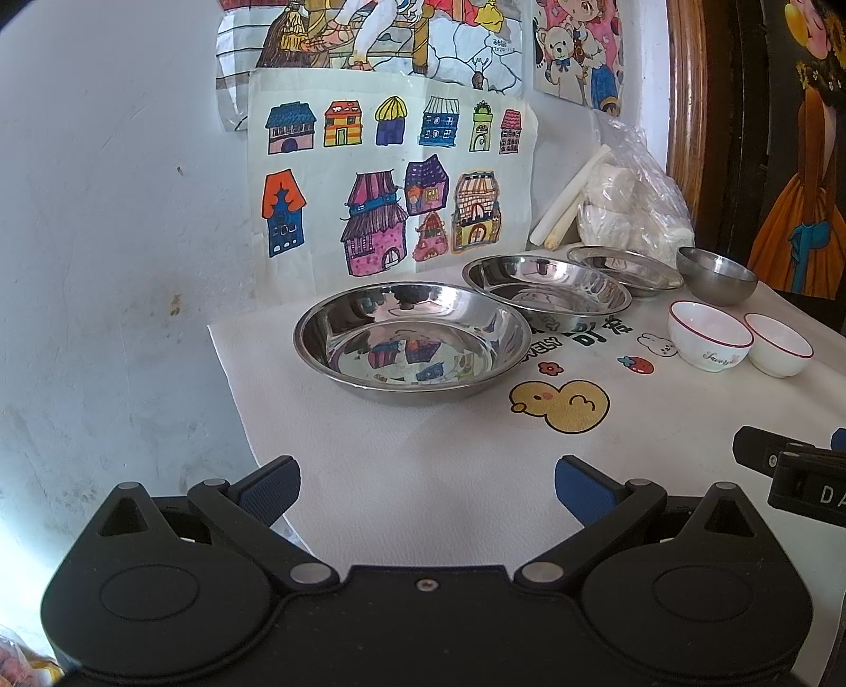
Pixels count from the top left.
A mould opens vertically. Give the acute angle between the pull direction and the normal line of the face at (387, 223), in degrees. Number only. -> 89
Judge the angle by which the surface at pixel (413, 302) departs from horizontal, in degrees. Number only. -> 62
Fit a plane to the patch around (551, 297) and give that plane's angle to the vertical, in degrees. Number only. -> 87
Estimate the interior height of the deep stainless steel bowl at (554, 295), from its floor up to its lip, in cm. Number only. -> 2
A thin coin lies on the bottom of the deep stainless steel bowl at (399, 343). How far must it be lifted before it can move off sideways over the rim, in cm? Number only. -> 3
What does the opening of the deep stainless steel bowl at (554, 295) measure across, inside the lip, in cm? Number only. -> 15
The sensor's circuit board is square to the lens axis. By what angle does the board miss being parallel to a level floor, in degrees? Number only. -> 61
